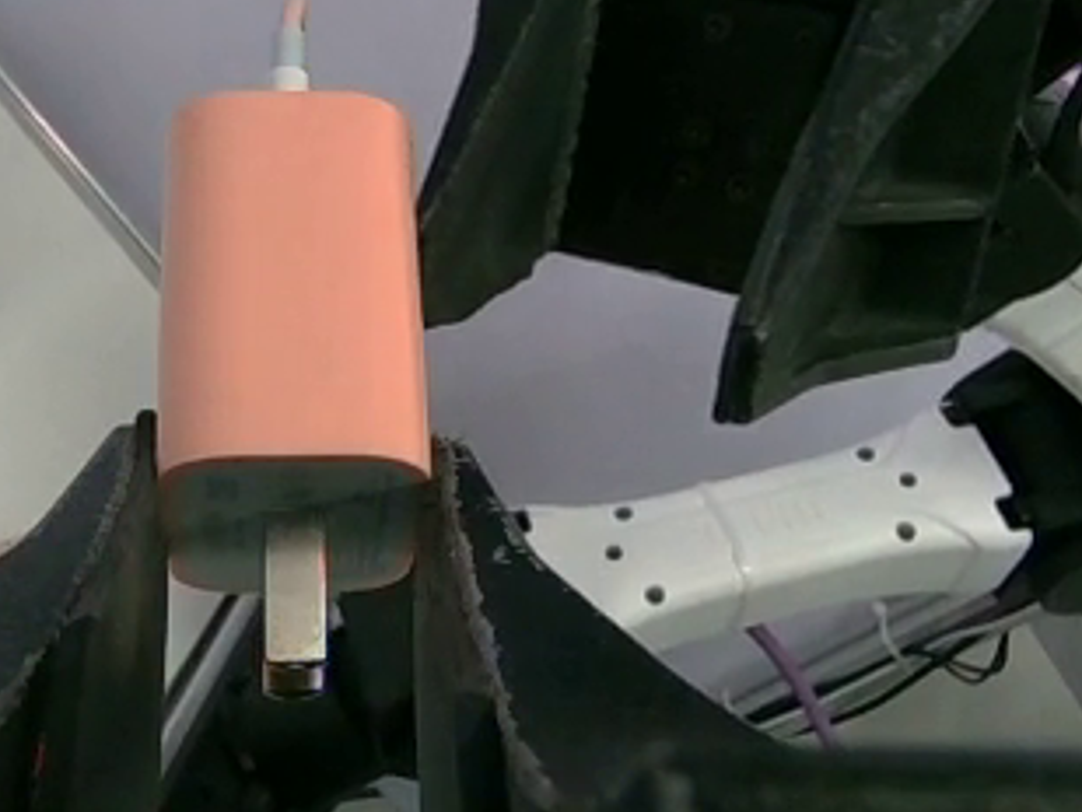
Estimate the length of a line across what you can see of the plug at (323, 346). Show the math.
Real span ≈ 2.6 cm
Opposite edges: (162, 346), (421, 346)
Span in the image = 421 − 162 = 259 px
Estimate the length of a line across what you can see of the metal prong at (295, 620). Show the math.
Real span ≈ 1.7 cm
Opposite edges: (295, 519), (295, 694)
Span in the image = 694 − 519 = 175 px
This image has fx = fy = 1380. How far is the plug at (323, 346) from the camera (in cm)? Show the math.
Depth = focal length × real span / span in the image = 1380 × 2.6 / 259 = 13.9 cm
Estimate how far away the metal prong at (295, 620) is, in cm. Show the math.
Depth = focal length × real span / span in the image = 1380 × 1.7 / 175 = 13.4 cm
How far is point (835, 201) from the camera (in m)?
0.17
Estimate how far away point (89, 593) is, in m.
0.10
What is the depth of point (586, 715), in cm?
7.7
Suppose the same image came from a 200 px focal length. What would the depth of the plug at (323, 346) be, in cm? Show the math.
Depth = focal length × real span / span in the image = 200 × 2.6 / 259 = 2.0 cm
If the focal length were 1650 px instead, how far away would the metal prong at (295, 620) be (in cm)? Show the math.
Depth = focal length × real span / span in the image = 1650 × 1.7 / 175 = 16.0 cm
